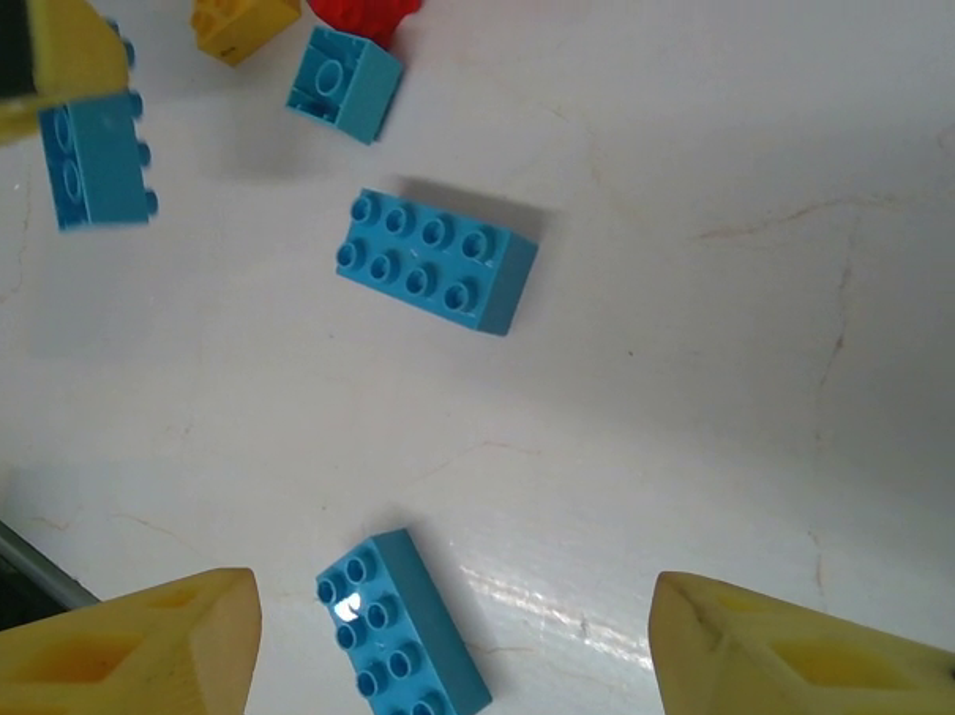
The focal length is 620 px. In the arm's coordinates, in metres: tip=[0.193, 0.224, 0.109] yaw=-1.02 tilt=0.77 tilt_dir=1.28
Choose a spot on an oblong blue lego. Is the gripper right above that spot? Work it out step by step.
Oblong blue lego: pixel (401, 660)
Spot straight below the gripper: (642, 522)
Error right in the picture ≈ -0.071 m
Error up in the picture ≈ -0.047 m
Picture right, in the arm's axes = (cos(yaw), sin(yaw)) = (cos(-1.02), sin(-1.02)) = (0.523, -0.852)
Picture up, in the arm's axes = (-sin(yaw), cos(yaw)) = (0.852, 0.523)
Move = error right × picture right + error up × picture up = -0.071 × (0.523, -0.852) + (-0.047) × (0.852, 0.523) = (-0.077, 0.036) m
Target = tip + move = (0.193, 0.224) + (-0.077, 0.036) = (0.116, 0.260) m
Length of the move = √((-0.077)² + 0.036²) = 0.085 m
Lined up (within 0.02 m)? 0.085 ≥ 0.02, so no
